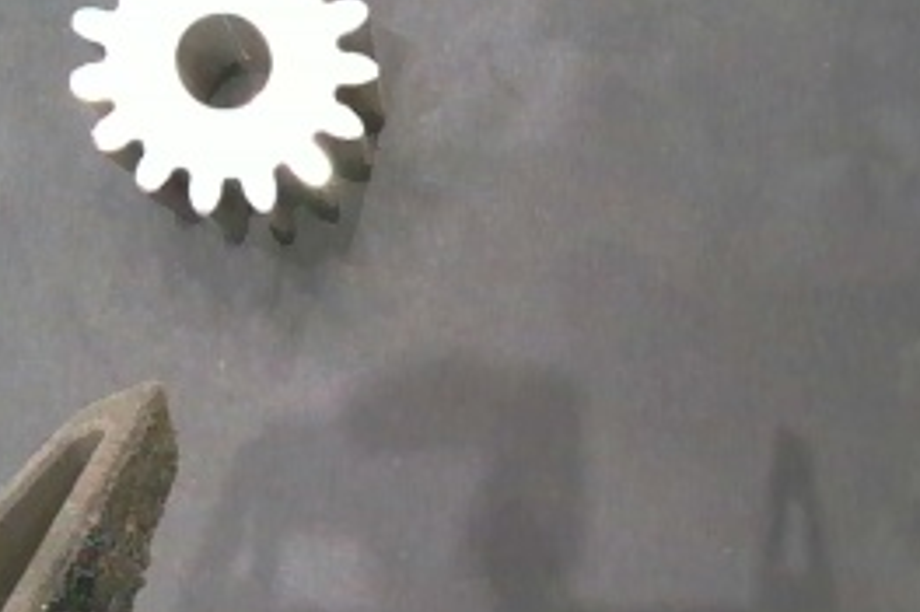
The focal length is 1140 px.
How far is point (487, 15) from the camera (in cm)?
22.1
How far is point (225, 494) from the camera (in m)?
0.22
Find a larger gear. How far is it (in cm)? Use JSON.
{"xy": [225, 19], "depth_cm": 19.1}
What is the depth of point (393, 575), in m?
0.23
